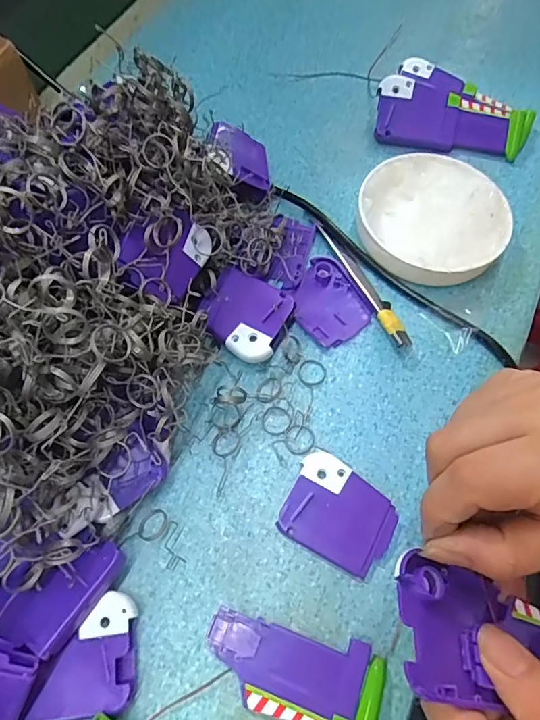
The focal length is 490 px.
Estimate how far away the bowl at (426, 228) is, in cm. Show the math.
Endpoints: (357, 220), (513, 220)
Actual size ≈ 11.3 cm
Apparent size = 513 - 357 = 156 px
Depth = focal length × actual size / apparent size = 490 × 11.3 / 156 = 35.5 cm
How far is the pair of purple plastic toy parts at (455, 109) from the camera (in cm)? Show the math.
Endpoints: (376, 92), (535, 118)
Actual size ≈ 13.6 cm
Apparent size = √((535 - 376)² + (118 - 92)²) = 161 px
Depth = focal length × actual size / apparent size = 490 × 13.6 / 161 = 41.4 cm
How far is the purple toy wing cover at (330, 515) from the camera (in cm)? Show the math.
Endpoints: (293, 486), (390, 543)
Actual size ≈ 6.5 cm
Apparent size = √((390 - 293)² + (543 - 486)²) = 113 px
Depth = focal length × actual size / apparent size = 490 × 6.5 / 113 = 28.2 cm
